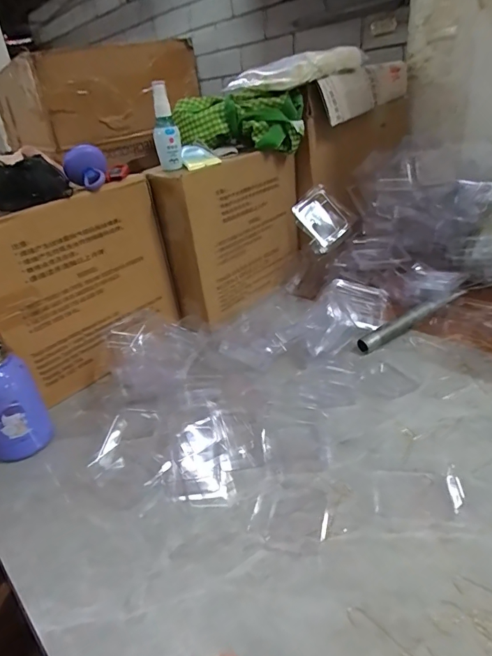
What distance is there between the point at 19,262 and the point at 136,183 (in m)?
0.215

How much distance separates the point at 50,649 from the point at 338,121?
2.685ft

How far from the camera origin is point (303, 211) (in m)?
0.766

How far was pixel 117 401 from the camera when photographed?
0.590 metres

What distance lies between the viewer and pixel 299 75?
2.206 feet

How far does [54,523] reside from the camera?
17.22 inches

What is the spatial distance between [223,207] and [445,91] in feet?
1.892

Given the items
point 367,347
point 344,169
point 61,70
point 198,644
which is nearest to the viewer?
point 198,644

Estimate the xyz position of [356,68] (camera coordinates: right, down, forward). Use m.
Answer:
(0.209, -0.492, 0.789)

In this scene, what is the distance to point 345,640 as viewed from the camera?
0.318m

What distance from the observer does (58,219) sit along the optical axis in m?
0.551

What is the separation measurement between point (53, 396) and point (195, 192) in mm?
368

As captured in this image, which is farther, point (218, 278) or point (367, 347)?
point (218, 278)

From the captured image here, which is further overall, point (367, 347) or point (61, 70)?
point (61, 70)

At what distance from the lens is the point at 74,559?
0.399m

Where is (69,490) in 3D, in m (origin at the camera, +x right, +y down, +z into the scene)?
(-0.201, 0.184, 0.472)

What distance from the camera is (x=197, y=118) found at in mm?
732

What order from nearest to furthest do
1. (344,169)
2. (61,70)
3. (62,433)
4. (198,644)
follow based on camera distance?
(198,644)
(62,433)
(61,70)
(344,169)

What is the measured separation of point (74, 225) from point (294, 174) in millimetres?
423

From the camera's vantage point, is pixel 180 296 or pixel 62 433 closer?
pixel 62 433

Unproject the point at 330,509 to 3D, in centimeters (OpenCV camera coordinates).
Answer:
(8.4, 18.1, 42.1)

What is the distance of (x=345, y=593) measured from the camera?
350 mm

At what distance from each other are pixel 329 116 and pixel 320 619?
0.720m
